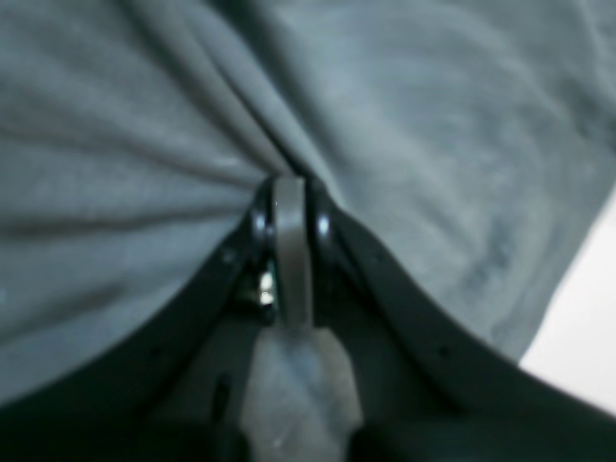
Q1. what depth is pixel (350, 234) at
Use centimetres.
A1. 8.8 centimetres

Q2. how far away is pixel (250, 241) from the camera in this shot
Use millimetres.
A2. 88 millimetres

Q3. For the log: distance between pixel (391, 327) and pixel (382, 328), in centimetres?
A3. 0.4 centimetres

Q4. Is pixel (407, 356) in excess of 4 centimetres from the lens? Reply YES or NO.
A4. YES

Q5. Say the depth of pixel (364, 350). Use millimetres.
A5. 79 millimetres

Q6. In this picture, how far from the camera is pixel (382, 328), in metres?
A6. 0.067 metres

